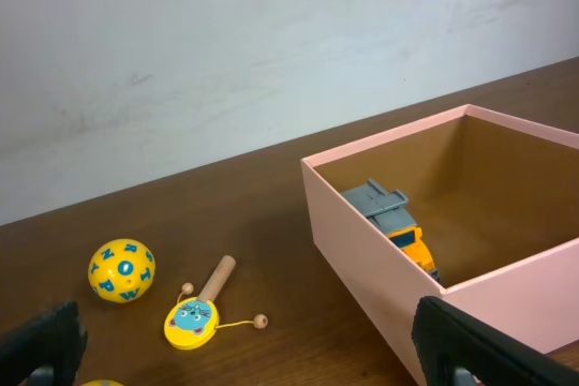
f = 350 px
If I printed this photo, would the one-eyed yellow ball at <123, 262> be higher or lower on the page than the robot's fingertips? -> Higher
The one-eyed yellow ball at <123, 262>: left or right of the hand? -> Left
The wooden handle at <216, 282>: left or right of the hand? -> Left
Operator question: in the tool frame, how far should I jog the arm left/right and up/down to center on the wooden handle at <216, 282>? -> 0.03 m left; 0.16 m down
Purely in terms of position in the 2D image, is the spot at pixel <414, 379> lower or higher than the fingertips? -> Lower
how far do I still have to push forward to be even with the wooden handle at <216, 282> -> 0.20 m
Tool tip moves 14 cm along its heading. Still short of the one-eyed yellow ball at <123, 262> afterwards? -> Yep
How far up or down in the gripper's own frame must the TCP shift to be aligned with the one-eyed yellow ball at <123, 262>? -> 0.13 m down
